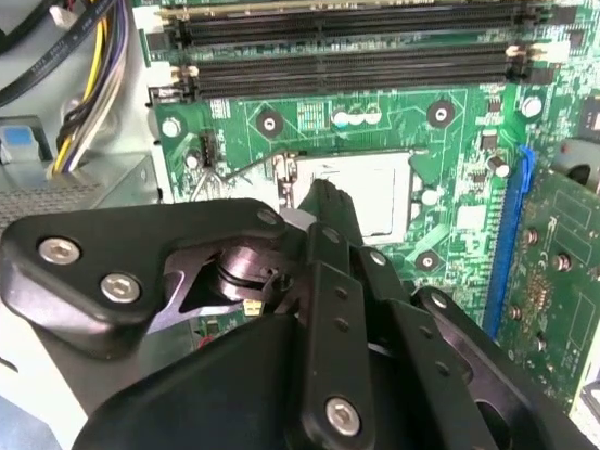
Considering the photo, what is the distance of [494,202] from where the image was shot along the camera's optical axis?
20.7 centimetres

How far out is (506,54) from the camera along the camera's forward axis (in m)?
0.173

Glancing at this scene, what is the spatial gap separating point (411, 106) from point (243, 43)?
7.6 centimetres

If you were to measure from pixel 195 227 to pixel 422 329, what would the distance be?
0.181 feet

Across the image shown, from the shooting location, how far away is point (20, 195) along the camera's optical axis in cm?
16.5

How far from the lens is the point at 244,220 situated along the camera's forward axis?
4.19 inches

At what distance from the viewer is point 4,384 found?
75 millimetres

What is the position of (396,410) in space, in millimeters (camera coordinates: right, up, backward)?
(18, -34, -78)

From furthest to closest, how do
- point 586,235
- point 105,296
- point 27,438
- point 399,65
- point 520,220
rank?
point 520,220 > point 399,65 > point 586,235 > point 27,438 > point 105,296

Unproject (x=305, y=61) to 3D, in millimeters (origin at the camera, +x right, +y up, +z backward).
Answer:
(2, 66, -174)

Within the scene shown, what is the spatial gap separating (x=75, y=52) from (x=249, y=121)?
80mm

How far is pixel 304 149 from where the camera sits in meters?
0.195

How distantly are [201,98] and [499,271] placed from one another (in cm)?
16.6

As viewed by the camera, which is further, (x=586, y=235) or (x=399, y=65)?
(x=399, y=65)

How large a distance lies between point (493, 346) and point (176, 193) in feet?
0.498

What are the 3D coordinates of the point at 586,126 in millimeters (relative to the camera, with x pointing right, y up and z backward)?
(127, 44, -191)

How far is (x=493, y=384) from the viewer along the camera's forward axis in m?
0.099

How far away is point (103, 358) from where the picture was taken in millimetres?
69

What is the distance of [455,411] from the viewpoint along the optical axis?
74mm

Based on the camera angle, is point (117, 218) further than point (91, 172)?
No

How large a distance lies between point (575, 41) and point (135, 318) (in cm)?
19.8

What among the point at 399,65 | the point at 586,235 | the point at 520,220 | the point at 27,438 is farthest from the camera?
the point at 520,220
